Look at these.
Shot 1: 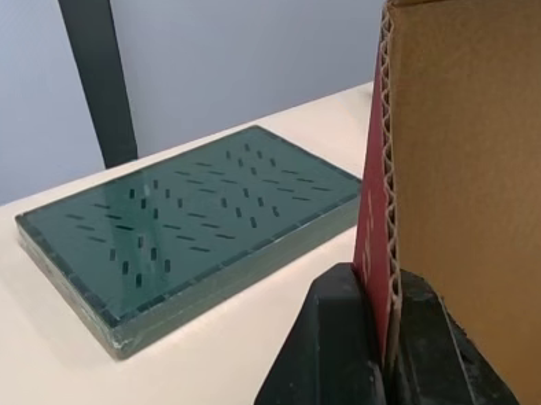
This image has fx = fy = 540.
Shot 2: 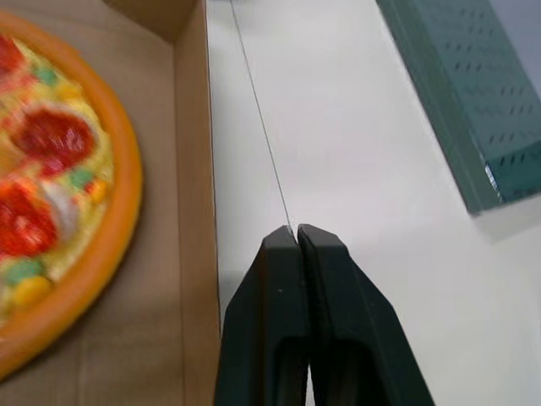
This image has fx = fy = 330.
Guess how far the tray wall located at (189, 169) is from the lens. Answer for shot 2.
6.6 in.
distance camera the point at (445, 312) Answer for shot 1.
2.8 in.
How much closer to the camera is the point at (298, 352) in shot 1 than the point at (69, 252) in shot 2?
2.5 in.
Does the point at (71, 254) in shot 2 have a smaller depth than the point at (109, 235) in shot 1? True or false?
True.
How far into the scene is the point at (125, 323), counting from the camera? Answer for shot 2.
5.9 in.
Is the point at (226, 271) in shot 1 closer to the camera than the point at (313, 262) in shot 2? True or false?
False.
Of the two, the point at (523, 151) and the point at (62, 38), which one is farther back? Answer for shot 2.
The point at (523, 151).
